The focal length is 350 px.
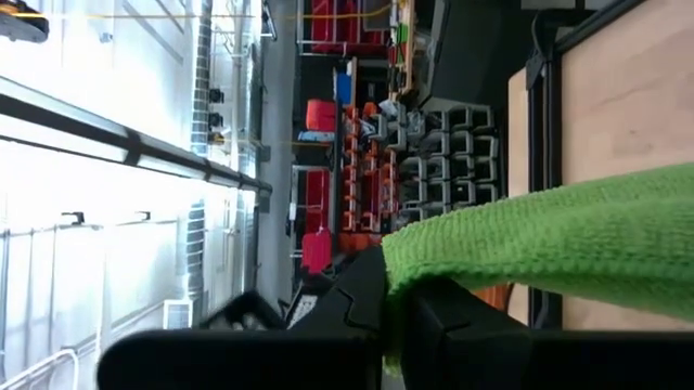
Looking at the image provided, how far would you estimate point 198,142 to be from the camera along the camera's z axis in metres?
3.735

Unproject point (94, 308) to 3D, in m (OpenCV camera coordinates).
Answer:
(-1.994, 0.870, 2.739)

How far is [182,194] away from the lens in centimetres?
380.6

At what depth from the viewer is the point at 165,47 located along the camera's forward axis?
3.503m

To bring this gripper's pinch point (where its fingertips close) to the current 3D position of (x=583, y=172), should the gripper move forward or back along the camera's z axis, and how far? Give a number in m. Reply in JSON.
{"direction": "forward", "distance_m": 0.463}

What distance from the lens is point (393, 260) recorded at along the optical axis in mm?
89

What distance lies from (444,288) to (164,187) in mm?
4066

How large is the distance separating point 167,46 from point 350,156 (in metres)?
2.529

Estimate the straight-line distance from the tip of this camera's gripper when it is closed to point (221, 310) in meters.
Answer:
0.122

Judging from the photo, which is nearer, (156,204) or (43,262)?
(43,262)

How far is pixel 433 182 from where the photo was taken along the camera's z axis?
227.7 centimetres

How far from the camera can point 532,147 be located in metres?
0.684

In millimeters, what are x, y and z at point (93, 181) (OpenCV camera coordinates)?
(-1957, -126, 2678)

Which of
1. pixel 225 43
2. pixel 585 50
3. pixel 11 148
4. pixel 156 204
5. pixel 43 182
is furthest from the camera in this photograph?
pixel 225 43

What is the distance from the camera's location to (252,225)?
4.513m

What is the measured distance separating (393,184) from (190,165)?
158.3cm

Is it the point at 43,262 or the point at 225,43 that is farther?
the point at 225,43

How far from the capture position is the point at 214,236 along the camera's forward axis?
4.177m

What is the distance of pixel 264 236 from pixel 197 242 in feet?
3.047

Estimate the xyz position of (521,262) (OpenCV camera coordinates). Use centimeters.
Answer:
(4.3, 1.6, 8.6)

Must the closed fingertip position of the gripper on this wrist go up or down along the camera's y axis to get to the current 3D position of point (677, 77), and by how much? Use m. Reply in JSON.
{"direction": "up", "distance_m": 0.165}

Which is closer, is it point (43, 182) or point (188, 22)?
point (43, 182)

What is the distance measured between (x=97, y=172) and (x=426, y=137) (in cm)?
251.9

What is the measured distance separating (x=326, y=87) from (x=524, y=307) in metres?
4.386

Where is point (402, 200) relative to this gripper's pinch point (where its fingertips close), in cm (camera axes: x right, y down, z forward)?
(34.6, 0.2, 219.1)

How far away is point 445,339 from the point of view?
57 millimetres

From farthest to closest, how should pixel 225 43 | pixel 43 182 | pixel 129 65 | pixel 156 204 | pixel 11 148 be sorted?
1. pixel 225 43
2. pixel 156 204
3. pixel 129 65
4. pixel 43 182
5. pixel 11 148
